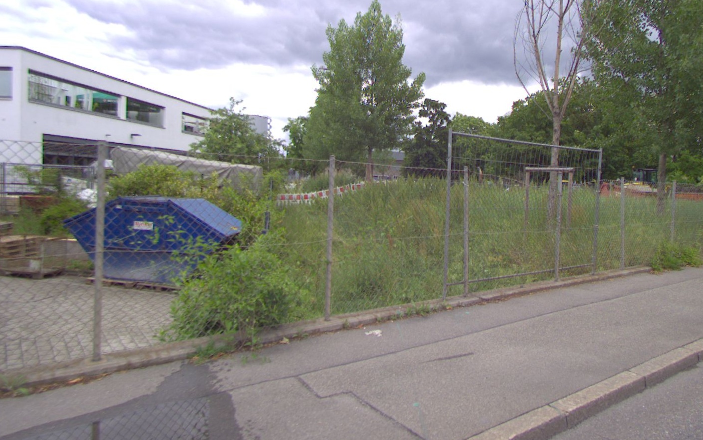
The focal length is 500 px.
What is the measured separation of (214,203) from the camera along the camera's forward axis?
14464mm

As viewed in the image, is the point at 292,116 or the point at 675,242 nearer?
the point at 675,242

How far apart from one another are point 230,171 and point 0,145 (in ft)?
43.0

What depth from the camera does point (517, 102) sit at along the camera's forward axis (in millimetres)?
59979

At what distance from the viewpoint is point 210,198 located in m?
16.2

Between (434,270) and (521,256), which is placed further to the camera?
(434,270)

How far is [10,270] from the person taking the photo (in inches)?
530

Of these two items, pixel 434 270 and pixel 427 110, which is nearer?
pixel 434 270

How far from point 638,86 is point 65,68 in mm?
26366

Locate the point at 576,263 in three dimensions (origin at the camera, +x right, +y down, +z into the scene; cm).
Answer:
(418, 79, 895)

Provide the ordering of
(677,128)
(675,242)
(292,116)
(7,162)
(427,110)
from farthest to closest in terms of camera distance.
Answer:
1. (292,116)
2. (427,110)
3. (7,162)
4. (677,128)
5. (675,242)

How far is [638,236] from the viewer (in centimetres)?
891

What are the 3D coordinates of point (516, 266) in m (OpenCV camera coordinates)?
(3.31, 0.90, 9.74)

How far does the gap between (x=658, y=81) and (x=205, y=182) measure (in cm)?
1395

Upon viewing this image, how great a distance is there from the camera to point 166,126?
118ft

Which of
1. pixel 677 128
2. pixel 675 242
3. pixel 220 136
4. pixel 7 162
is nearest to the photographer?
pixel 675 242

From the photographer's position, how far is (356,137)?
25030mm

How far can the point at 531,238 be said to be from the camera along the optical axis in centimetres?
849

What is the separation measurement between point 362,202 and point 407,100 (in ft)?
28.9

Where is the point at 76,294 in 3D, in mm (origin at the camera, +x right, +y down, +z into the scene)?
(-6062, 1577, 11571)

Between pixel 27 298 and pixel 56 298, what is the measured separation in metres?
0.56

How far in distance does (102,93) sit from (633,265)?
3278cm

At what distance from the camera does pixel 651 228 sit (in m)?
8.97
